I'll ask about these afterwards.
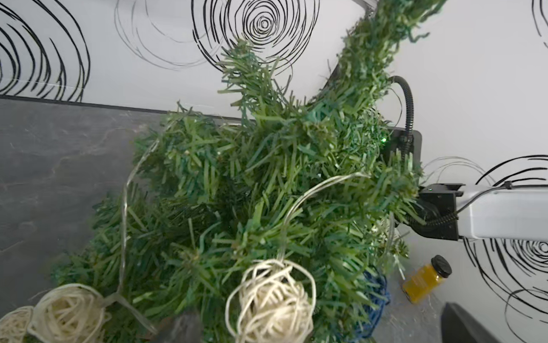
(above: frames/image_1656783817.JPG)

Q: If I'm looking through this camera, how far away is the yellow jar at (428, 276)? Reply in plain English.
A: The scene depth at the yellow jar at (428, 276) is 22.1in.
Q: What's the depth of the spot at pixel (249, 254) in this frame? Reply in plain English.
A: The spot at pixel (249, 254) appears at a camera distance of 5.1in.
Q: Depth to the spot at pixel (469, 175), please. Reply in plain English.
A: Seen from the camera, the spot at pixel (469, 175) lies at a depth of 24.6in.
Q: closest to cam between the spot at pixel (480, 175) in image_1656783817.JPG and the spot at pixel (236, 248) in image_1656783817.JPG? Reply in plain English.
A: For the spot at pixel (480, 175) in image_1656783817.JPG versus the spot at pixel (236, 248) in image_1656783817.JPG, closer to the camera is the spot at pixel (236, 248) in image_1656783817.JPG.
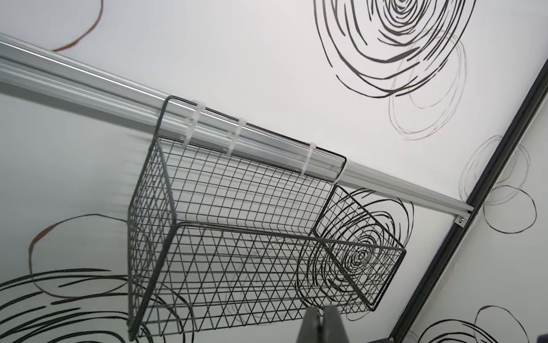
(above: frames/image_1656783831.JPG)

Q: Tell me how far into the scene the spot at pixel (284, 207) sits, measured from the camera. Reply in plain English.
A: As far as I can tell, the spot at pixel (284, 207) is 18.3in from the camera.
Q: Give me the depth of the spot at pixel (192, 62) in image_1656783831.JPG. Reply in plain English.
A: The distance from the camera to the spot at pixel (192, 62) in image_1656783831.JPG is 13.0in.
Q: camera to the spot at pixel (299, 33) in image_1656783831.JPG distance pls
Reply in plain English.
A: From the lens, the spot at pixel (299, 33) in image_1656783831.JPG is about 13.9in away.
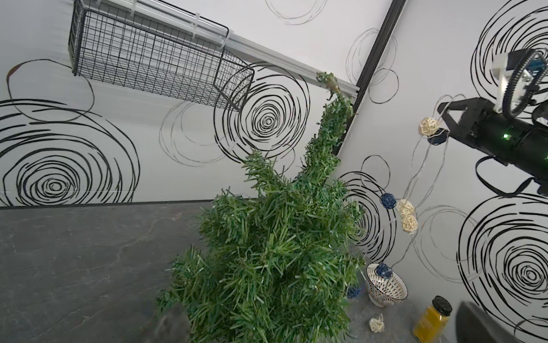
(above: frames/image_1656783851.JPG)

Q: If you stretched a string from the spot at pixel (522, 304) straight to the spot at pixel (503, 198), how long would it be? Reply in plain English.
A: The distance separating the spot at pixel (522, 304) and the spot at pixel (503, 198) is roughly 9.2in.
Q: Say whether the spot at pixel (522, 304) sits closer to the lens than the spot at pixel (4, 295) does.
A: nope
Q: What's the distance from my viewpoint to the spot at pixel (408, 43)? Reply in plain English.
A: The spot at pixel (408, 43) lies at roughly 33.6in from the camera.
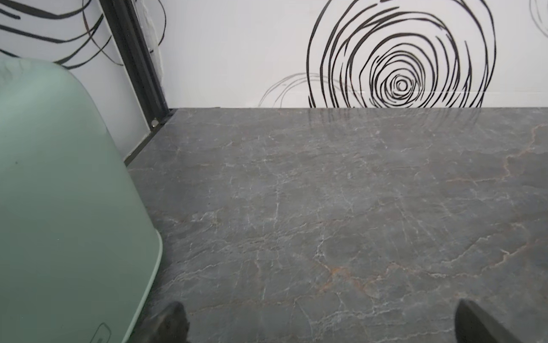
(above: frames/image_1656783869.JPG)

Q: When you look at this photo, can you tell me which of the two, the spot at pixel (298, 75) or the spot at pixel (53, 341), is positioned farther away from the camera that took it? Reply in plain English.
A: Depth comparison of the spot at pixel (298, 75) and the spot at pixel (53, 341): the farther is the spot at pixel (298, 75).
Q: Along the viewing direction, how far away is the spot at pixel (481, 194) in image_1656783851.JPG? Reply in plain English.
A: The spot at pixel (481, 194) in image_1656783851.JPG appears at a camera distance of 26.6in.
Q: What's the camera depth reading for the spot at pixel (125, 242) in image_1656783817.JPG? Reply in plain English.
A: As far as I can tell, the spot at pixel (125, 242) in image_1656783817.JPG is 6.8in from the camera.
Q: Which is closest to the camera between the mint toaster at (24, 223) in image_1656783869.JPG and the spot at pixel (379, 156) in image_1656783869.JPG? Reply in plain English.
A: For the mint toaster at (24, 223) in image_1656783869.JPG versus the spot at pixel (379, 156) in image_1656783869.JPG, closer to the camera is the mint toaster at (24, 223) in image_1656783869.JPG.
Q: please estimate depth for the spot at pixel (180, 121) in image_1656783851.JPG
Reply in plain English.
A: The spot at pixel (180, 121) in image_1656783851.JPG is at a depth of 29.6in.
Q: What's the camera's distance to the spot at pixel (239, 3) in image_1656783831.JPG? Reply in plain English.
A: The camera sees the spot at pixel (239, 3) in image_1656783831.JPG at a depth of 12.5in.
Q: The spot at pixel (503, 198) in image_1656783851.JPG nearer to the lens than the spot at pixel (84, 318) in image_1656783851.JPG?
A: nope
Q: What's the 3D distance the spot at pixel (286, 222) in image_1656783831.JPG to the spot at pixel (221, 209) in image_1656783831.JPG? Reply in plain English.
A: The spot at pixel (286, 222) in image_1656783831.JPG and the spot at pixel (221, 209) in image_1656783831.JPG sit about 4.7in from each other.
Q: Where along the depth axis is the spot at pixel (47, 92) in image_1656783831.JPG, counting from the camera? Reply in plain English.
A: The spot at pixel (47, 92) in image_1656783831.JPG lies at roughly 10.7in from the camera.
